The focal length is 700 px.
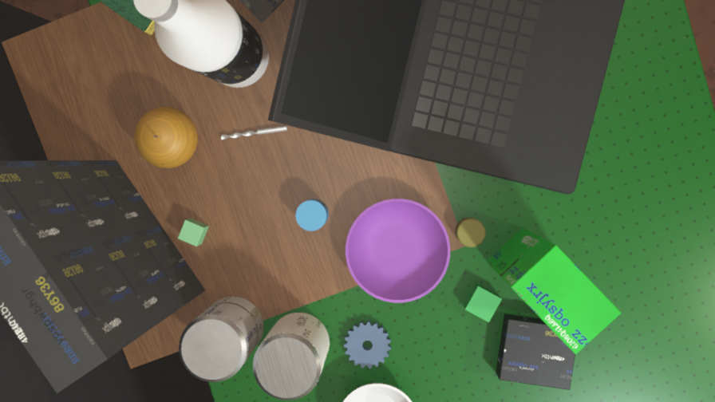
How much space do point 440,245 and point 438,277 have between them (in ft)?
0.127

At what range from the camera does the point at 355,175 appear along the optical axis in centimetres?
84.4

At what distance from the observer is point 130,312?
647 millimetres

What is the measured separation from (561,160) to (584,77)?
0.326ft

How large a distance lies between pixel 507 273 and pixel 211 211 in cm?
36.4

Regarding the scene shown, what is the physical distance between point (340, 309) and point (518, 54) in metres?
0.369

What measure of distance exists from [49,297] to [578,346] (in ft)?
1.560

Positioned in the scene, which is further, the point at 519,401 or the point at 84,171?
the point at 519,401

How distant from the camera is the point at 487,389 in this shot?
33.53 inches

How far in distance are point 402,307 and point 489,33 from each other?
1.117ft

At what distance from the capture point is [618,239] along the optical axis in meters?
0.834

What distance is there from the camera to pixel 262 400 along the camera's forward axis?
0.866 meters

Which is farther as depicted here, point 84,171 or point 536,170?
point 536,170

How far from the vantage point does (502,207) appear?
0.838 m

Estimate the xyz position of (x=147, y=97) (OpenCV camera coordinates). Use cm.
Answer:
(-25.5, -12.6, 85.1)

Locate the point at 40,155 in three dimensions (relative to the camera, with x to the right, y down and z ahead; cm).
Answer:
(-55.2, -7.9, 122.0)

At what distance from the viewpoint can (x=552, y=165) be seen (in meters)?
0.820

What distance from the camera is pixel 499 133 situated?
820mm

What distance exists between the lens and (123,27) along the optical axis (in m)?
0.847

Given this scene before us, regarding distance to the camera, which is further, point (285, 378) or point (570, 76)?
point (570, 76)

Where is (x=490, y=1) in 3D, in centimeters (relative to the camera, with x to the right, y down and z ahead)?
(15.4, -23.1, 81.3)
